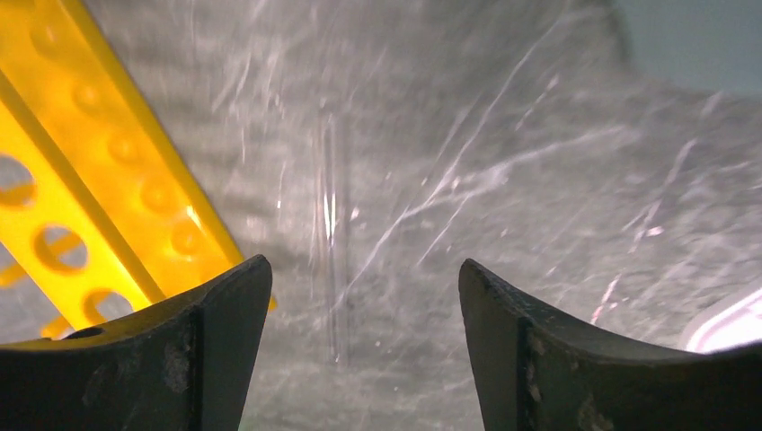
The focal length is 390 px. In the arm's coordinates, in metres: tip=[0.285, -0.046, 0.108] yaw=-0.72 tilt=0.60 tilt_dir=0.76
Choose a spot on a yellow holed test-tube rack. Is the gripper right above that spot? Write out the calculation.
Yellow holed test-tube rack: pixel (62, 69)
Where the gripper would land: (361, 198)
Offset right in the picture ~ -0.161 m
Offset up in the picture ~ 0.076 m
Picture right, in the arm's axes = (cos(yaw), sin(yaw)) = (cos(-0.72), sin(-0.72)) = (0.752, -0.659)
Picture up, in the arm's axes = (-sin(yaw), cos(yaw)) = (0.659, 0.752)
Move = offset right * picture right + offset up * picture up = -0.161 * (0.752, -0.659) + 0.076 * (0.659, 0.752) = (-0.071, 0.163) m
Target = tip + move = (0.285, -0.046) + (-0.071, 0.163) = (0.214, 0.117) m
Distance to move = sqrt((-0.071)**2 + 0.163**2) = 0.178 m
Lined up (within 0.02 m)? 0.178 >= 0.02, so no
